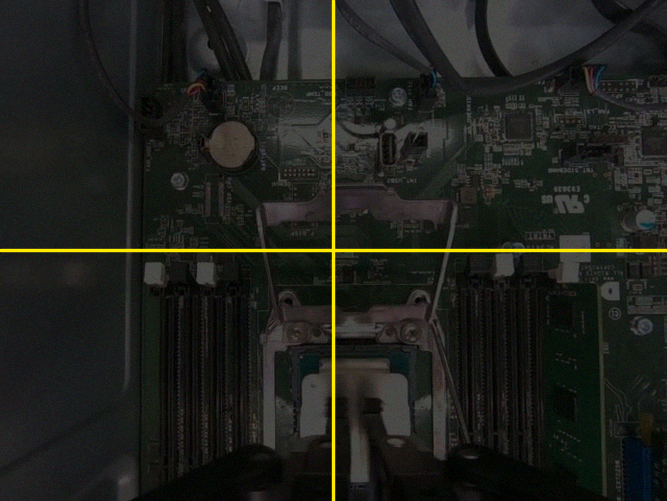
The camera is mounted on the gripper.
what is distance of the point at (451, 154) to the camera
17.7 centimeters from the camera.
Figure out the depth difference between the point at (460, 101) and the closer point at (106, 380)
Just about 2.4 centimeters.
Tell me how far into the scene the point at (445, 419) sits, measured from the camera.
17.0 centimeters.
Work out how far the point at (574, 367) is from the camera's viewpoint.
Close to 14.9 centimeters.
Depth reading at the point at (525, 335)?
Roughly 16.9 centimeters.
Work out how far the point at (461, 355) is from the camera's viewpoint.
17.1 centimeters, roughly.
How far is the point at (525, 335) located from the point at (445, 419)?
Around 4.8 centimeters, point to point.
